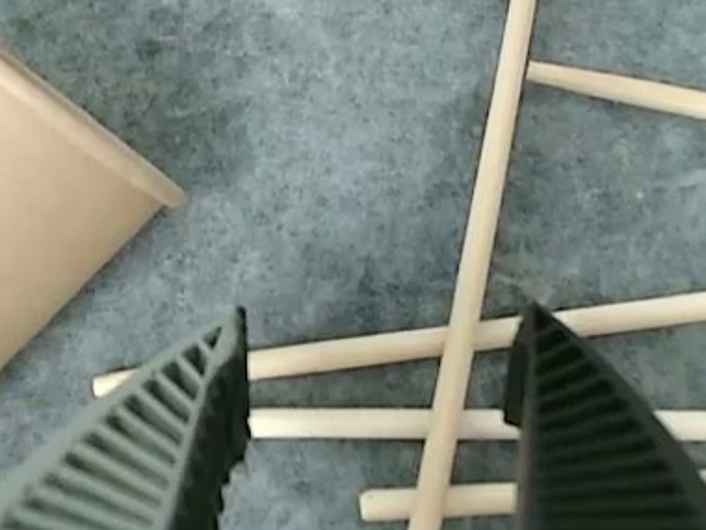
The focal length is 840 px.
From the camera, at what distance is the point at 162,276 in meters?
0.180

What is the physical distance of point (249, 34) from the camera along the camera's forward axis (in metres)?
0.189

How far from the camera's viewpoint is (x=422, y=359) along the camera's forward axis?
6.95 inches

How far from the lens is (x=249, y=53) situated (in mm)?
189

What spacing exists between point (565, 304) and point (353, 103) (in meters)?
0.063

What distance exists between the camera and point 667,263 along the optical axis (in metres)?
0.179

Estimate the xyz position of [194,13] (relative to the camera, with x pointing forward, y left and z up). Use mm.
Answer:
(191, 37, 58)

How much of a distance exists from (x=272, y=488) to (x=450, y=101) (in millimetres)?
91

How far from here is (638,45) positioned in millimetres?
188

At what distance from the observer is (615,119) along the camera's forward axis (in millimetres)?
185

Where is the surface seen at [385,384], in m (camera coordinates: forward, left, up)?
(0.176, -0.007, -0.025)

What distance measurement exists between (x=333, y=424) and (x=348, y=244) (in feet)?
0.124

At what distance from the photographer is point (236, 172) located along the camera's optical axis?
184 millimetres

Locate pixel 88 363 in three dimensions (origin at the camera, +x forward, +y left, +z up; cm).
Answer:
(17.7, 5.5, -2.0)

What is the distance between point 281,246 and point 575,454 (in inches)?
3.67

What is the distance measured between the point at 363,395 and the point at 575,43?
0.092 m

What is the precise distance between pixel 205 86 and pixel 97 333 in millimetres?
59

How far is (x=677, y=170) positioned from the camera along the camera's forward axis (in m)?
0.183
